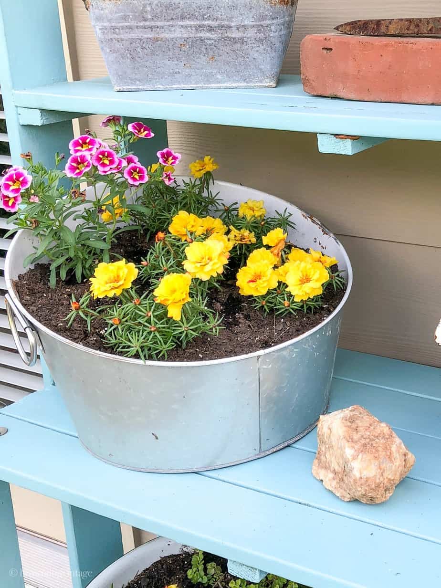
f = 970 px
Query: Measure the width of the rusty metal bucket seen at (200, 388) from the image. In mm, please.
Result: 318mm
Query: Measure the width of the rough stone seen at (359, 456) from the image. In mm, please.
Result: 108mm
Query: Determine the length of the galvanized bucket rim seen at (185, 364). In mm, please.
Result: 348mm
